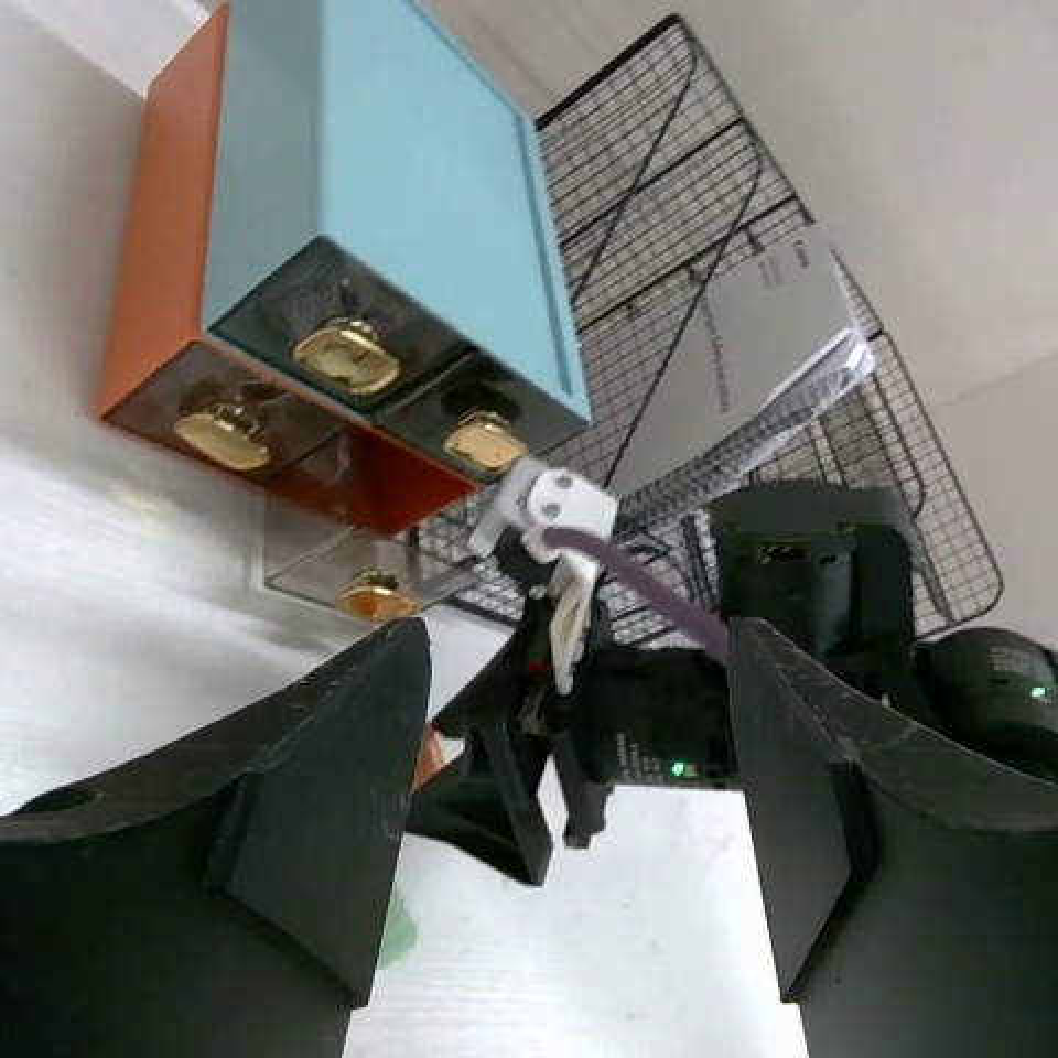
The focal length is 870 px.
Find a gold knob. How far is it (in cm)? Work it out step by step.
Location: (342, 351)
Edge pixels: (317, 328), (378, 389)
Size in pixels = √((378 - 317)² + (389 - 328)²) = 86 px
Physical size ≈ 3.5 cm
Distance from the camera = focal length × physical size / size in pixels = 870 × 3.5 / 86 = 35.4 cm
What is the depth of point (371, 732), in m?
0.115
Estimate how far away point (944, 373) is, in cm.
98.2
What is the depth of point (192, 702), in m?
0.347
